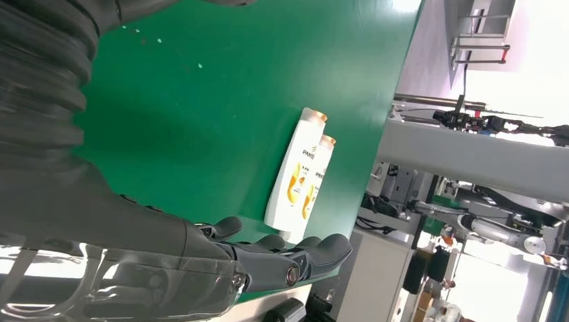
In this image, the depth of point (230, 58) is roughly 0.3 meters.
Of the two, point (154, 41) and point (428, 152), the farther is point (428, 152).
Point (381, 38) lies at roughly 0.7 meters from the camera.
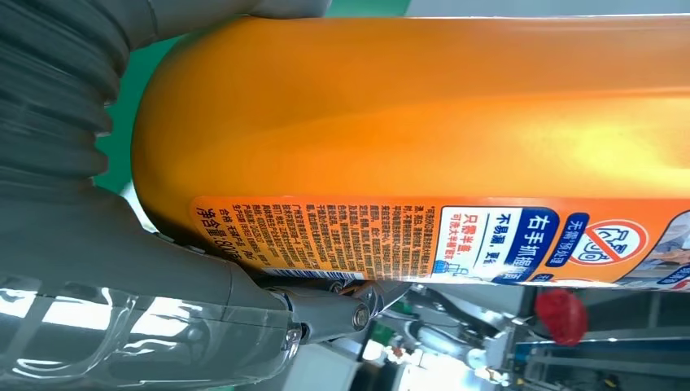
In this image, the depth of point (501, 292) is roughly 1.4 meters.
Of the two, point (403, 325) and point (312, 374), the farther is point (312, 374).
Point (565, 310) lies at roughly 1.5 meters from the camera.
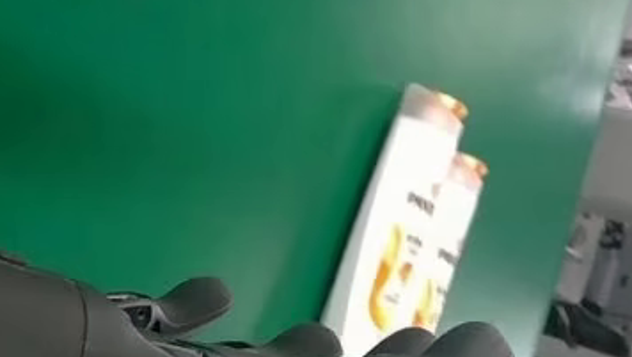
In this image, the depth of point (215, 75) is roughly 0.3 meters.
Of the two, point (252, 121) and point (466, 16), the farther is point (466, 16).
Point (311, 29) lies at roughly 0.4 meters from the camera.
